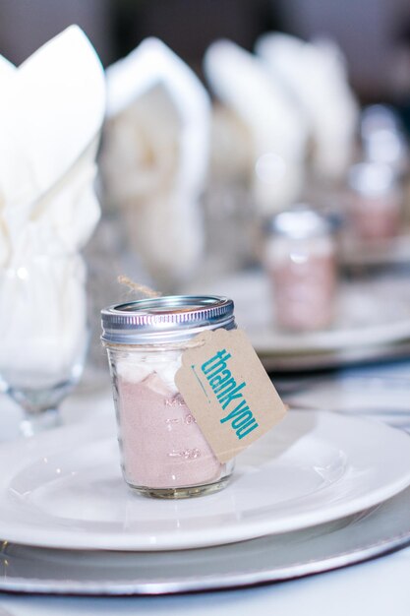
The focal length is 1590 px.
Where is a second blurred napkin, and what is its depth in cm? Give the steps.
Location: (158, 158)
Endpoints: (148, 38), (168, 290)
Apparent size = sqrt((168 - 148)**2 + (290 - 38)**2) = 253 px
Real size ~ 21.9 cm
Distance = focal length * real size / apparent size = 1590 * 21.9 / 253 = 137.6 cm
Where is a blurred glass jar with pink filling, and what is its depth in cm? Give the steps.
Location: (302, 268)
Endpoints: (299, 205), (305, 331)
Apparent size = sqrt((305 - 299)**2 + (331 - 205)**2) = 126 px
Real size ~ 10.4 cm
Distance = focal length * real size / apparent size = 1590 * 10.4 / 126 = 131.2 cm
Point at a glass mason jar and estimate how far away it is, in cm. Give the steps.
Location: (156, 394)
Endpoints: (156, 297), (168, 496)
Apparent size = sqrt((168 - 156)**2 + (496 - 297)**2) = 199 px
Real size ~ 10.1 cm
Distance = focal length * real size / apparent size = 1590 * 10.1 / 199 = 80.7 cm
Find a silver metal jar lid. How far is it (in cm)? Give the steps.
Location: (165, 319)
Endpoints: (102, 327), (233, 309)
Apparent size = sqrt((233 - 102)**2 + (327 - 309)**2) = 132 px
Real size ~ 6.6 cm
Distance = focal length * real size / apparent size = 1590 * 6.6 / 132 = 79.5 cm
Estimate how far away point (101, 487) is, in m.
0.83
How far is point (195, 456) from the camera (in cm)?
80.8
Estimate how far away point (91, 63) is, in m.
0.91
